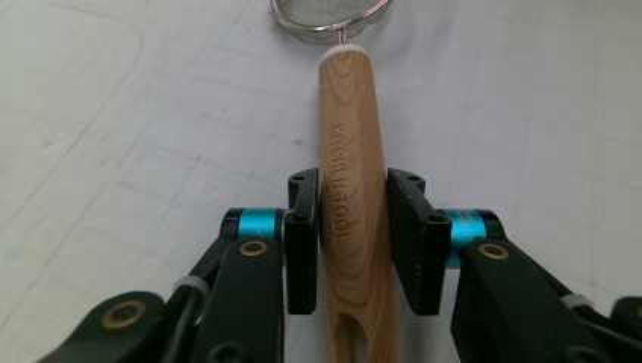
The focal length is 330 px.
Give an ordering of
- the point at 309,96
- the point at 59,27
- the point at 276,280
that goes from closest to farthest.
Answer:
the point at 276,280 < the point at 309,96 < the point at 59,27

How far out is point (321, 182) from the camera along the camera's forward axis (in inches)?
3.69

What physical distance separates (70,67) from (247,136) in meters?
0.106

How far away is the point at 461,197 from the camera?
119 millimetres

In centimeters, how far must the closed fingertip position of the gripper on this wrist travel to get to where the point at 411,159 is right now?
3.3

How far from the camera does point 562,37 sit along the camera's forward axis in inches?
5.96

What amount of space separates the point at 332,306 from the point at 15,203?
13.6 cm

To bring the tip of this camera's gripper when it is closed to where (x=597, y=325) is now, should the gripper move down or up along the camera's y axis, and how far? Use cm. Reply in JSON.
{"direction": "down", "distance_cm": 1.7}

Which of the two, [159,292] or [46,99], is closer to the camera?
[159,292]

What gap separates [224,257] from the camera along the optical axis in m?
0.065

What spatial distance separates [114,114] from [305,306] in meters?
0.129

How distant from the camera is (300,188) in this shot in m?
0.089

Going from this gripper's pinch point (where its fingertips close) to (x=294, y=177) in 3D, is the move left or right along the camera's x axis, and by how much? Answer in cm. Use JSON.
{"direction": "left", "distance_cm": 1.7}

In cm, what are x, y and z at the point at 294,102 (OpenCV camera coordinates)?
(-1.2, -3.5, 14.4)

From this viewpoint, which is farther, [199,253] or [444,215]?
[199,253]

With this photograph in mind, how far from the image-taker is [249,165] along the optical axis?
0.131m

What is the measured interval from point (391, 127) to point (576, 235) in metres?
0.074

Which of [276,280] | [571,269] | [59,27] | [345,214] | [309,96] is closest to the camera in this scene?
[276,280]

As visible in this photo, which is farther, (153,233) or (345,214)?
(153,233)

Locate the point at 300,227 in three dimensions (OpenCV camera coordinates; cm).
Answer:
(-0.5, 1.0, 7.2)

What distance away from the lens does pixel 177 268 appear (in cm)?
11.4

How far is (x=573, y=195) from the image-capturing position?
0.117 meters

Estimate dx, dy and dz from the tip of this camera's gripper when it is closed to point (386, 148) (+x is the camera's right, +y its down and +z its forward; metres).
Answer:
(0.016, -0.020, 0.017)

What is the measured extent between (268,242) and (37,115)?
0.151 meters

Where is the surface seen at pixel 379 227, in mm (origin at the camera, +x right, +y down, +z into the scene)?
(15, 12, 85)

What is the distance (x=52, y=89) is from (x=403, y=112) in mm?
166

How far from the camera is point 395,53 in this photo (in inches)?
6.02
